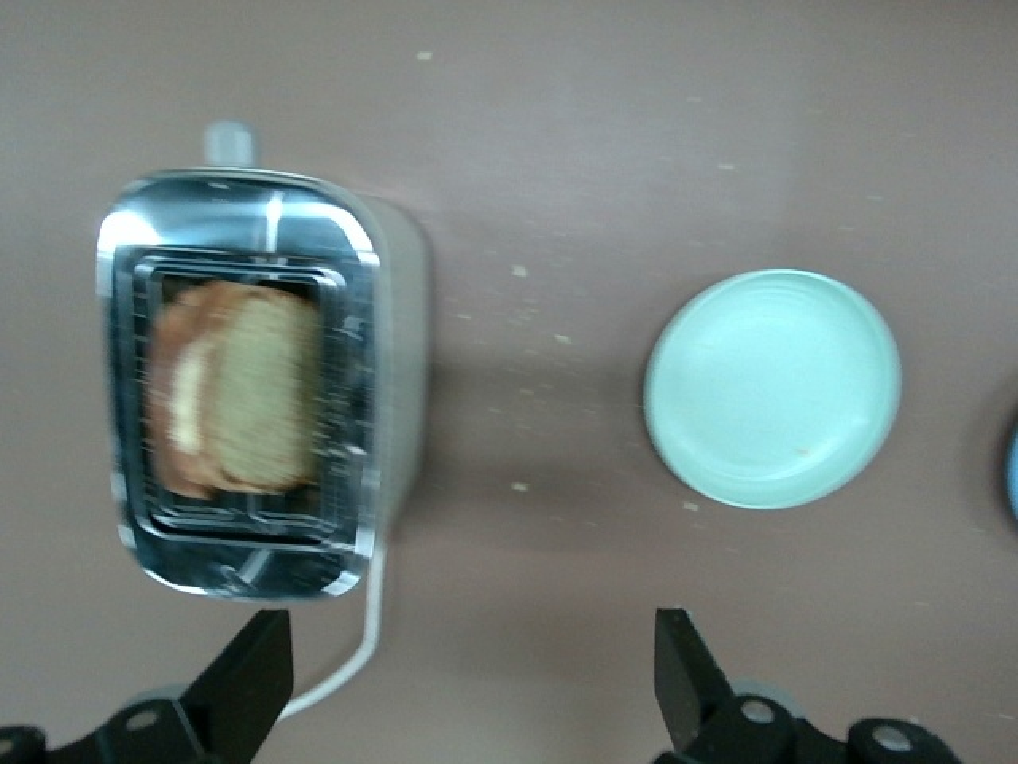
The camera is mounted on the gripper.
[request] To pick up the blue plate at 772,389, how wide is it across? Tell me briefly.
[reply] The blue plate at 772,389 has a width of 8.0 inches.
[request] For the slice, is its width over 8 inches? True or false?
[reply] False
[request] camera to the slice distance pls
Answer in a sentence.
[reply] The distance between the lens and the slice is 11.5 inches.
[request] how far apart the slice at 231,389 and the blue plate at 772,389
Answer in a sentence.
[reply] In the real scene, the slice at 231,389 and the blue plate at 772,389 are separated by 16.3 inches, point to point.
